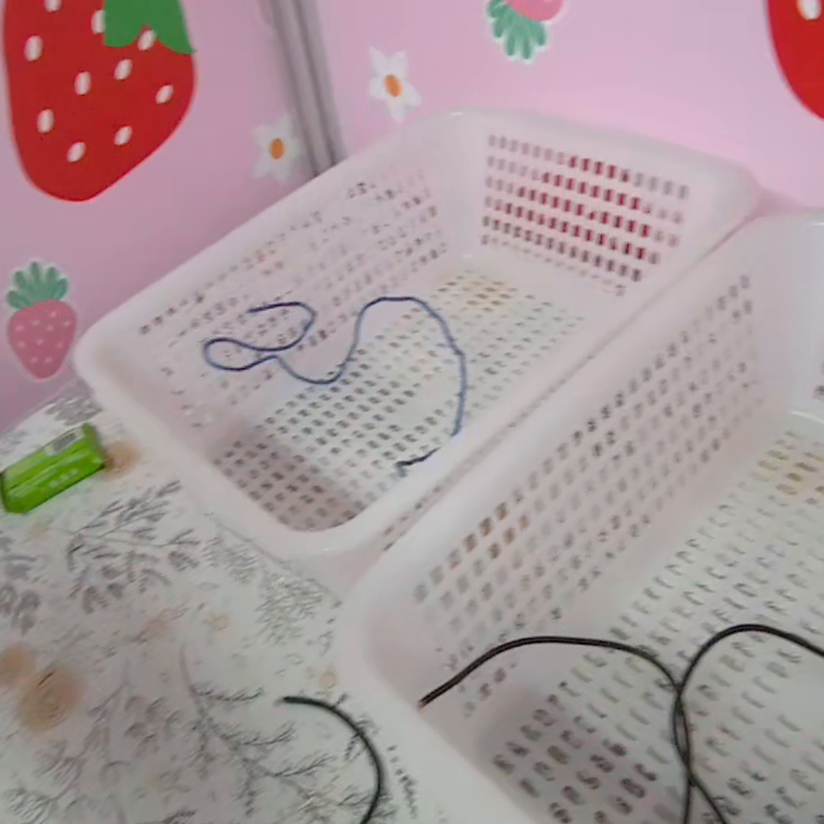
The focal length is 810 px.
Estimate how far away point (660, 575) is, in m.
0.412
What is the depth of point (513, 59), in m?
0.608
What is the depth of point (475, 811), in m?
0.254
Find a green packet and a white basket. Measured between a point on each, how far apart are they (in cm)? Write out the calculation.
Green packet: at (70, 456), depth ≈ 57.6 cm
White basket: at (534, 221), depth ≈ 58.6 cm
Offset in the image plane ≈ 37.0 cm
Depth offset = 58.6 - 57.6 = 1.0 cm
Total distance = √(offset in the image plane² + depth offset²) = √(37.0² + 1.0²) = 37.0 cm
